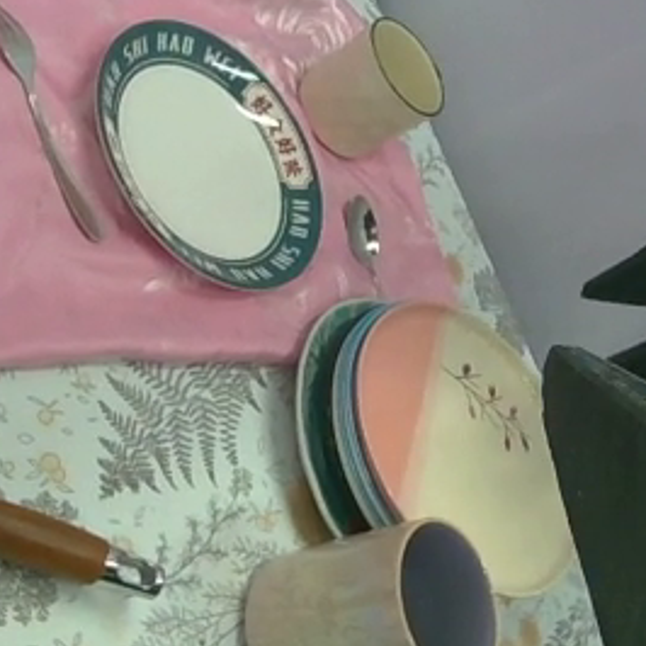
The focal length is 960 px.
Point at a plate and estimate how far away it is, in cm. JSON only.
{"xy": [205, 146], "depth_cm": 65.9}
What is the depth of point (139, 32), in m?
0.635
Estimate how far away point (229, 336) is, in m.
0.596
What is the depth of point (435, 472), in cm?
60.7
